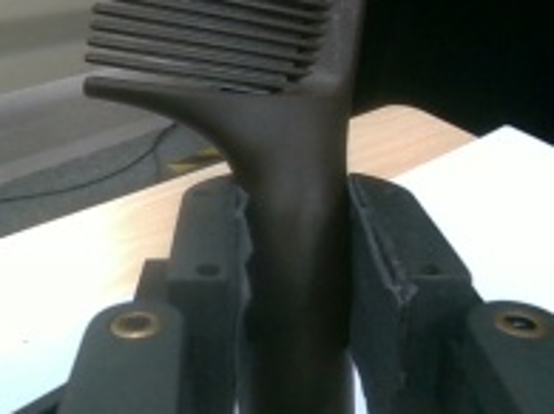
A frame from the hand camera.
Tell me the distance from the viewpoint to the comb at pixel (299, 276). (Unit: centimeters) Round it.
~9 centimeters
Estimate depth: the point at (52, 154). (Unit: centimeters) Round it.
~171 centimeters
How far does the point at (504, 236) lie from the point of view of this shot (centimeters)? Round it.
~38 centimeters
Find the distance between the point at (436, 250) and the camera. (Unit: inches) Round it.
~3 inches
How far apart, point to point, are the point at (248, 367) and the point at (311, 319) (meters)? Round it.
~0.01 meters
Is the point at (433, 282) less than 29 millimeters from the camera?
nope
